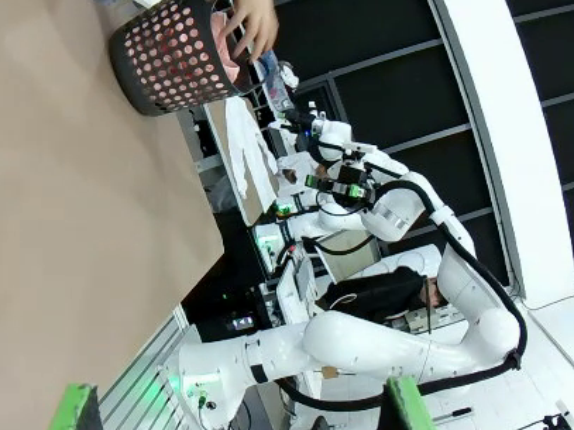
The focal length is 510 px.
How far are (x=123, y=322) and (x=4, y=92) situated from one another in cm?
33.5

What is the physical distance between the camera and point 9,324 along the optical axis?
0.430 meters

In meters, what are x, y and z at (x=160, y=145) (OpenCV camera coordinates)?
(-0.253, -0.141, 1.001)

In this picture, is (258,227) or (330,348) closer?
(330,348)

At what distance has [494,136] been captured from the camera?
4.082 meters

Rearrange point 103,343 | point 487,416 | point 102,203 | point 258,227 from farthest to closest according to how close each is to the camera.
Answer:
1. point 487,416
2. point 258,227
3. point 102,203
4. point 103,343

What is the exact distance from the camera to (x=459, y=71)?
4194 millimetres

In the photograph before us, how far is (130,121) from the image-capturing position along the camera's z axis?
88.4 centimetres

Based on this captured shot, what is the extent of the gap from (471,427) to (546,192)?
7.285 ft

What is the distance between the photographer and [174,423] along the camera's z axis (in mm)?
964

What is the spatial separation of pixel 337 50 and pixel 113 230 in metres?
4.033

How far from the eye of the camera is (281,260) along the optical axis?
220.1 cm

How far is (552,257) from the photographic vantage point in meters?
4.215

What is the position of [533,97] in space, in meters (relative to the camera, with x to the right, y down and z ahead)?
(2.113, -1.017, 3.966)

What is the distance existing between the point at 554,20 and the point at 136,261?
171.94 inches

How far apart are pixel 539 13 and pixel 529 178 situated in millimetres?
1439

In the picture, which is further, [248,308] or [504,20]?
[504,20]

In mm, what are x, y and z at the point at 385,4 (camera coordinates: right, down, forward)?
(884, -1843, 4196)

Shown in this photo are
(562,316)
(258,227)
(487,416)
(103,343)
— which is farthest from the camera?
(562,316)

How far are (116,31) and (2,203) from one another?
54.1 centimetres

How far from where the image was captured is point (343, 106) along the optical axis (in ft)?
14.787

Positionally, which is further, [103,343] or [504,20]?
[504,20]

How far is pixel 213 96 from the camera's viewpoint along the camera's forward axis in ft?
3.092
